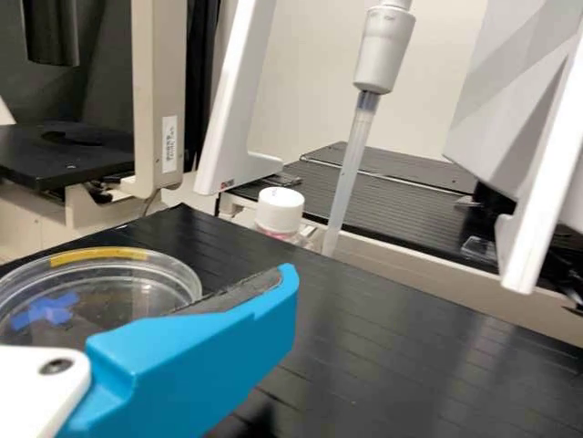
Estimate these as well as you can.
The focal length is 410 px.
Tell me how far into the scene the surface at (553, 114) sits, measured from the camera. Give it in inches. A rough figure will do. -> approximately 10 inches
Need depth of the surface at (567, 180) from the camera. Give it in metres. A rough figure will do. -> approximately 0.25 metres
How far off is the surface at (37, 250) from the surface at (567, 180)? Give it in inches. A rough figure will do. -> approximately 19 inches
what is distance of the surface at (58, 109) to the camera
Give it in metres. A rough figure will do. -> approximately 0.75 metres
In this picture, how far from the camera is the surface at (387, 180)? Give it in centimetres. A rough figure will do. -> approximately 56 centimetres
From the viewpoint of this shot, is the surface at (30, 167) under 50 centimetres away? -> yes
